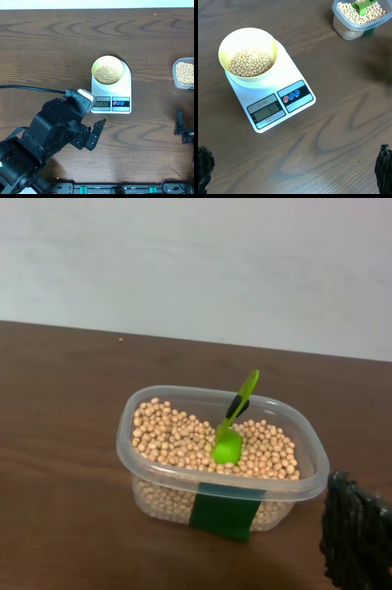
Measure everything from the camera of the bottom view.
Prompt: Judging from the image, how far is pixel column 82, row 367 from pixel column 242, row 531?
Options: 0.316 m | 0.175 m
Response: 0.316 m

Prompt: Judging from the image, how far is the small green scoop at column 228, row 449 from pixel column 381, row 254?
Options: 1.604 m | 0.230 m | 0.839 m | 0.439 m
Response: 0.439 m

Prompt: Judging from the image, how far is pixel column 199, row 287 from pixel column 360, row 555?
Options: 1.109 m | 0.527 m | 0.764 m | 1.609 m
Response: 0.527 m

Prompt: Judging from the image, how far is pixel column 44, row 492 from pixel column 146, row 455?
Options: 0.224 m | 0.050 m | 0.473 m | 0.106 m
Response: 0.106 m

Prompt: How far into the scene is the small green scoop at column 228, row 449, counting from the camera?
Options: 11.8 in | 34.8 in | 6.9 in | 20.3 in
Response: 11.8 in

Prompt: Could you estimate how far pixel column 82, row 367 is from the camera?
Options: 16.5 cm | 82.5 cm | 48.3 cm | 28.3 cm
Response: 48.3 cm

